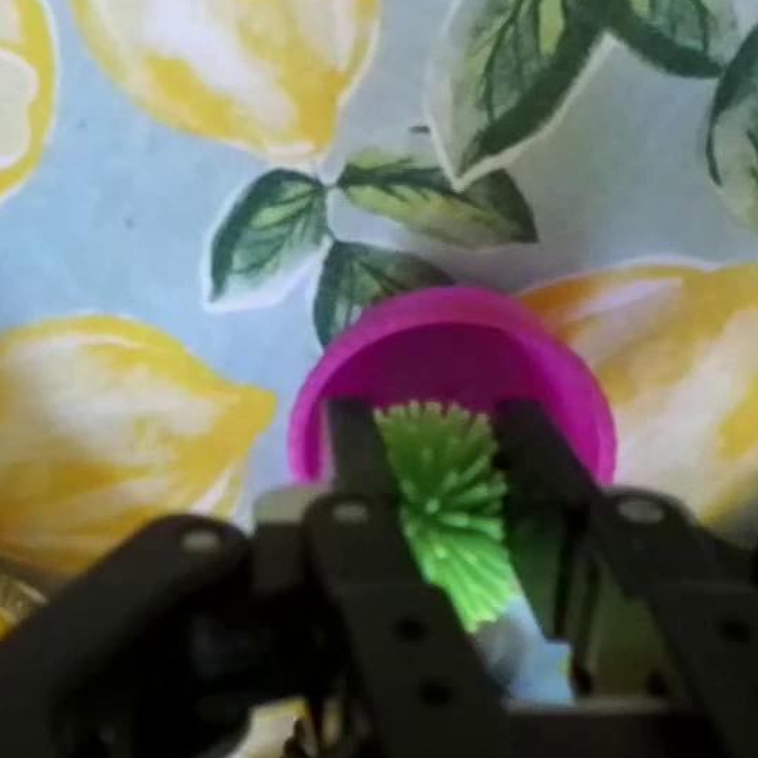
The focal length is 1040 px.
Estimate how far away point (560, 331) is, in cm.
22.0
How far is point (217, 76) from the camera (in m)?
0.212
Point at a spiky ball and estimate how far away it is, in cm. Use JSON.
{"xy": [446, 517], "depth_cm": 16.0}
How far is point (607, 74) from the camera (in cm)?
20.0
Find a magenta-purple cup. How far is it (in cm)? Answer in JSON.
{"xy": [440, 349], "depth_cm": 19.8}
